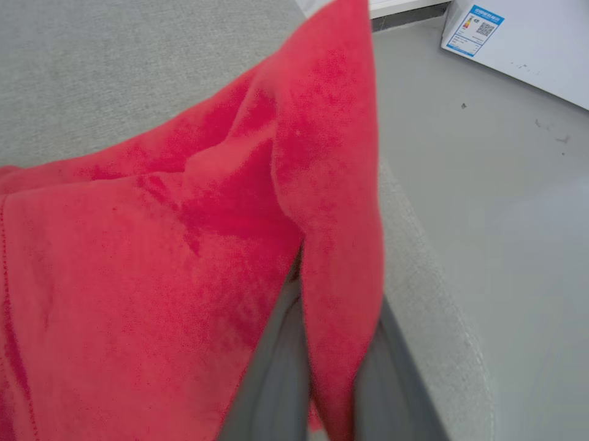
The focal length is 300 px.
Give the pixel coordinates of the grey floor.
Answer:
(548, 245)

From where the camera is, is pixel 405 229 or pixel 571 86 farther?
pixel 571 86

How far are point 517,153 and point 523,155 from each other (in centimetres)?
1.2

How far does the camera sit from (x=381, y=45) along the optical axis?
66.1 centimetres

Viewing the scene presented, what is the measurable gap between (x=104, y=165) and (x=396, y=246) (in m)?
0.174

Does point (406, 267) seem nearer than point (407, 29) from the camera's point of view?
Yes

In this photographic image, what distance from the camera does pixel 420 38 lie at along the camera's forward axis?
67.6 centimetres

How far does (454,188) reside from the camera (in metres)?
0.555

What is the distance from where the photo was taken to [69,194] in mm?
158

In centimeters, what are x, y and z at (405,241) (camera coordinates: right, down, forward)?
(7.0, 1.3, 18.4)

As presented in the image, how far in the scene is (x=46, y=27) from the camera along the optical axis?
0.212 meters

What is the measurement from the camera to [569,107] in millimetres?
658

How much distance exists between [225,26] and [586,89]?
856 millimetres

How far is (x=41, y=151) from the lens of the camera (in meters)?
0.182

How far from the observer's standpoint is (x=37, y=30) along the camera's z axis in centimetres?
21.0

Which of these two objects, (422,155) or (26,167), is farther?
(422,155)

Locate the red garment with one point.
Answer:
[150,276]

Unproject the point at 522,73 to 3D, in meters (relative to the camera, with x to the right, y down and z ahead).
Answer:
(0.537, -0.350, 0.638)

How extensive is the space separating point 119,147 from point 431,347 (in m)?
0.210
